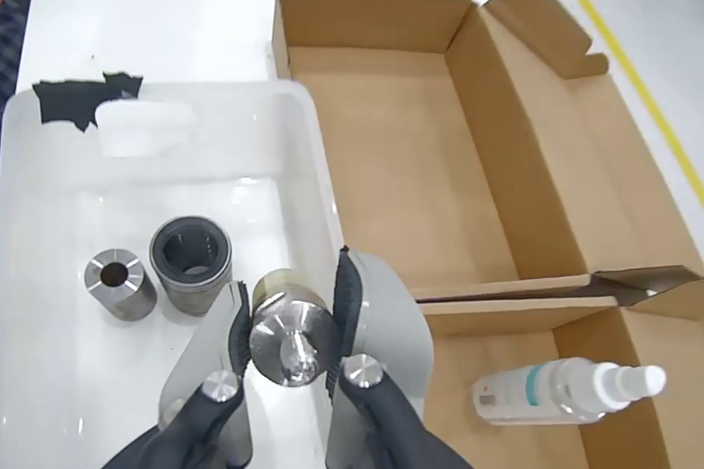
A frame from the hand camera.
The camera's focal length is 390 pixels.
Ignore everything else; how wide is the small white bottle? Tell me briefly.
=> In reality, the small white bottle is 3.9cm wide.
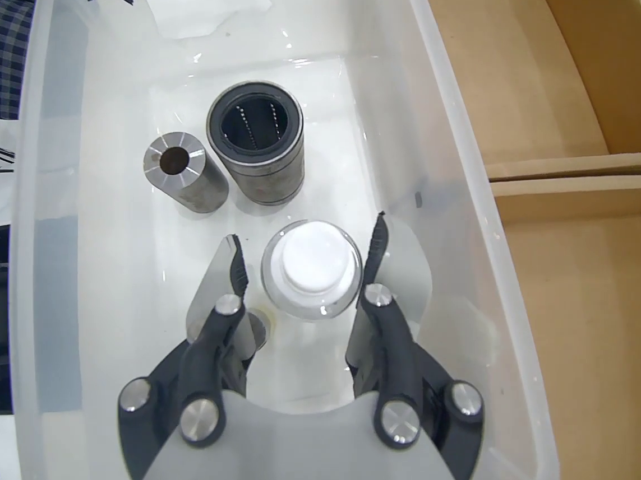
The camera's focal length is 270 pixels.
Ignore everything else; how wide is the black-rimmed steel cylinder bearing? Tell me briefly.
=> In reality, the black-rimmed steel cylinder bearing is 4.8cm wide.
